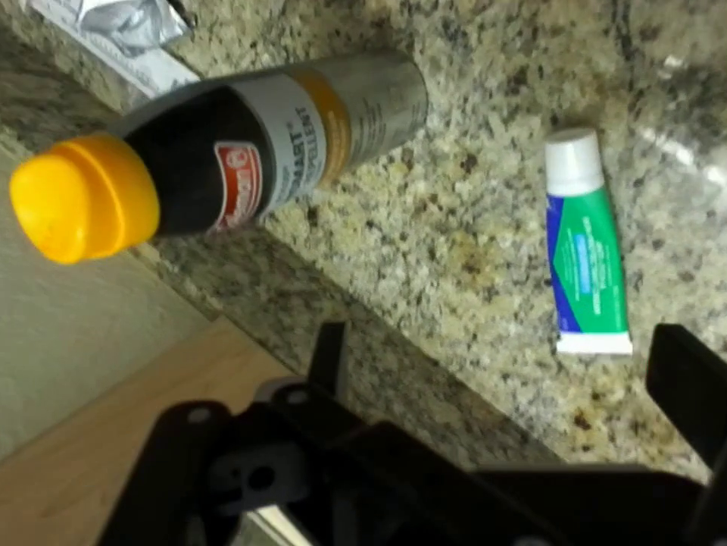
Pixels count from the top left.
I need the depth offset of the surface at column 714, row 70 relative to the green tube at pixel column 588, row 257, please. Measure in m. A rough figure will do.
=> -0.04
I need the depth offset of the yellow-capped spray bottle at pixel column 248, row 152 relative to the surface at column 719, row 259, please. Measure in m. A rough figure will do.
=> -0.06
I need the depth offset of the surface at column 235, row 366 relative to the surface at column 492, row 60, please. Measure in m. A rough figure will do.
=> 0.04
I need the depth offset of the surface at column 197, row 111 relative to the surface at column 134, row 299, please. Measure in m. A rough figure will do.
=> -0.16
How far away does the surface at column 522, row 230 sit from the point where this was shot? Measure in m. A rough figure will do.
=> 0.28
